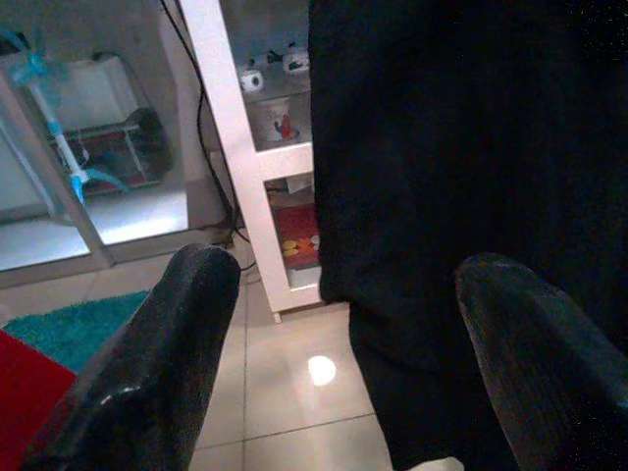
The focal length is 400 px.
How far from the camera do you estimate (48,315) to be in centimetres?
110.4

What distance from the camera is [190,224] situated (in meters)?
1.07

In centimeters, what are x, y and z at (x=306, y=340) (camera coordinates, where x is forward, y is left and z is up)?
(94.2, 2.5, -23.8)

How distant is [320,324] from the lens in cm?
96.7

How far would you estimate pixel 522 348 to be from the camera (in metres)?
0.07

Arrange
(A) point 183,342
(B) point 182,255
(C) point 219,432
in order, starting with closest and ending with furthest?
1. (A) point 183,342
2. (B) point 182,255
3. (C) point 219,432

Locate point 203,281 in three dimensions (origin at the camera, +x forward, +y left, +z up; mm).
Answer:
(82, 23, -9)

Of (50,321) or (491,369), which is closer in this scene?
(491,369)

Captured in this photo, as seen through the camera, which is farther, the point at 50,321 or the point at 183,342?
the point at 50,321

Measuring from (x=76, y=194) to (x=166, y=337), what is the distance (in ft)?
4.31

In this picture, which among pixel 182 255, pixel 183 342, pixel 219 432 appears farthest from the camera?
pixel 219 432

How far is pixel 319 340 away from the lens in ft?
3.08

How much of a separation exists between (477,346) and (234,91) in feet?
2.26

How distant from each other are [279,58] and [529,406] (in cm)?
88.8

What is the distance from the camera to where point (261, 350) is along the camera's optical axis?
93.4cm

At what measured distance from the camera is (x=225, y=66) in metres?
0.67

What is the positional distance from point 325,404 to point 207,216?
0.54 meters

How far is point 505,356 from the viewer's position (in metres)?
0.08

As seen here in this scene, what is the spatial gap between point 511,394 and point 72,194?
4.317ft

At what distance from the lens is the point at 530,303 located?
7.5cm

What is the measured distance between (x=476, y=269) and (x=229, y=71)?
0.68 m

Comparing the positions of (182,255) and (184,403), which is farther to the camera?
(182,255)

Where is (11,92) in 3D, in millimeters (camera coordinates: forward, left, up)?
(992, 763, 365)
